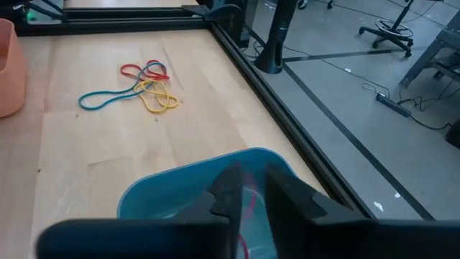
Estimate the sideways and vertical offset of the teal basket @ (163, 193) from the gripper's line of sight.
left: 0.073 m, down: 0.073 m

